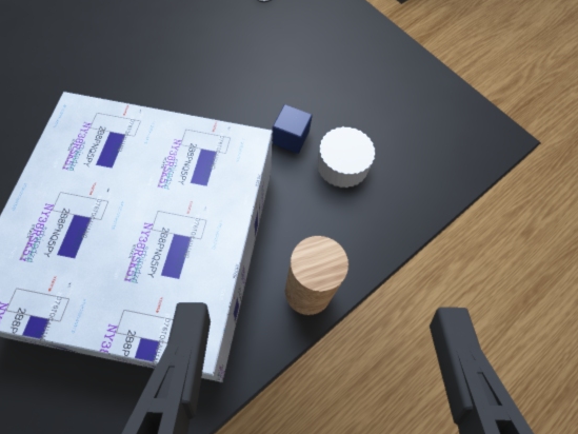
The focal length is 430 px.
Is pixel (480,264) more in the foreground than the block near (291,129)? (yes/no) No
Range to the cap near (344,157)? 38 centimeters
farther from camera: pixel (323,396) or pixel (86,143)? Pixel (323,396)
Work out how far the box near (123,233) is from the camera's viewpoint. 29 centimeters
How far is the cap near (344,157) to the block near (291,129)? 5 centimeters
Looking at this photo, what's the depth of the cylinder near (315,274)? 28 centimeters
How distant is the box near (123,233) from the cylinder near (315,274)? 13 centimeters
